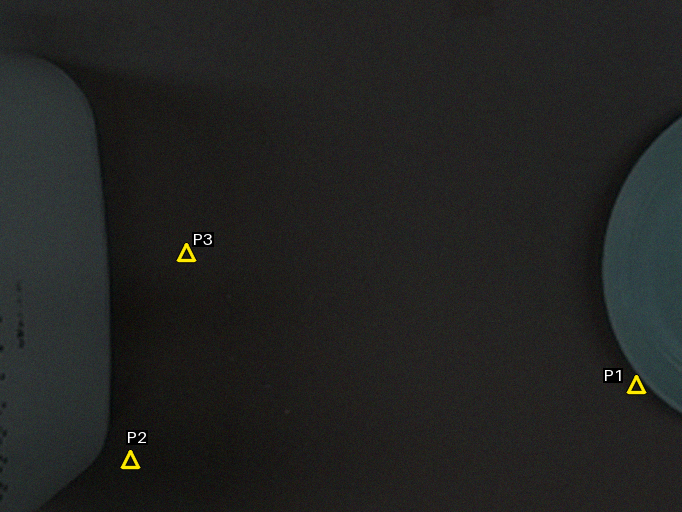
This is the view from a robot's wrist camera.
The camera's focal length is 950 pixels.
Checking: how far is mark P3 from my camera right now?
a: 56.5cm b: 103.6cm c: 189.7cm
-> a: 56.5cm
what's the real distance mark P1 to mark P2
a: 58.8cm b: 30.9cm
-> b: 30.9cm
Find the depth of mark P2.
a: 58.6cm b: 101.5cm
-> a: 58.6cm
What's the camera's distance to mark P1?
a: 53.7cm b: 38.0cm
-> a: 53.7cm
